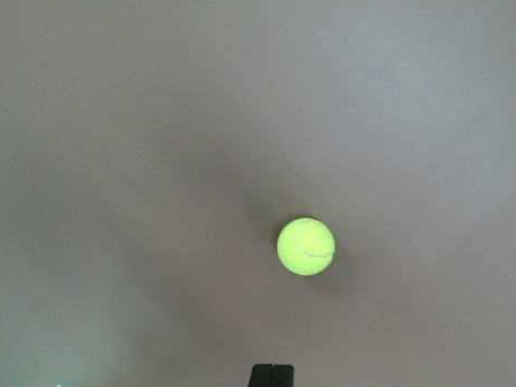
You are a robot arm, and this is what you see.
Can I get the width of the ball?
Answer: Best guess: 6.8 centimeters.
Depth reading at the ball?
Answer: Depth: 49.0 centimeters.
